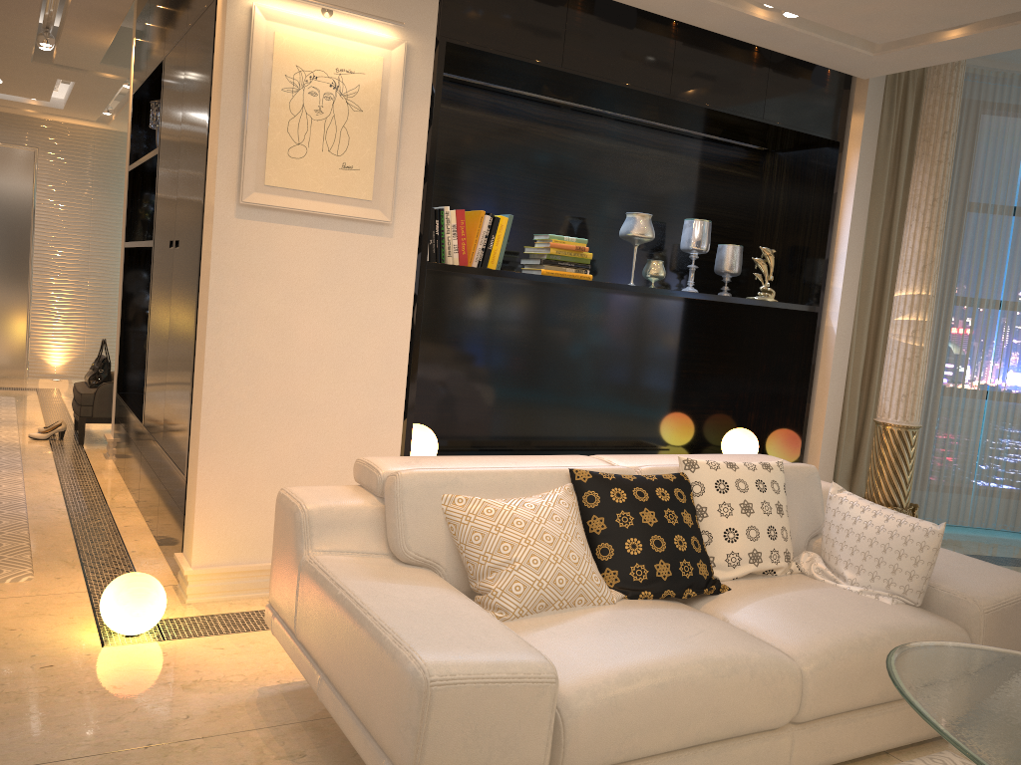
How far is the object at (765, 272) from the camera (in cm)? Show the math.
Edges: (765, 246), (762, 300)
True size ≈ 29.7 cm
Size in pixels = √((765 − 762)² + (300 − 246)²) = 54 px
Focal length ≈ 880 px
Depth = focal length × true size ÷ size in pixels = 880 × 29.7 ÷ 54 = 484.0 cm
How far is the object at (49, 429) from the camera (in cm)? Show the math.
Edges: (29, 433), (65, 431)
True size ≈ 25.5 cm
Size in pixels = √((65 − 29)² + (433 − 431)²) = 36 px
Depth = focal length × true size ÷ size in pixels = 880 × 25.5 ÷ 36 = 623.3 cm
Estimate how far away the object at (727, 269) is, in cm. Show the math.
Edges: (729, 243), (726, 296)
True size ≈ 30.1 cm
Size in pixels = √((729 − 726)² + (296 − 243)²) = 53 px
Depth = focal length × true size ÷ size in pixels = 880 × 30.1 ÷ 53 = 499.8 cm
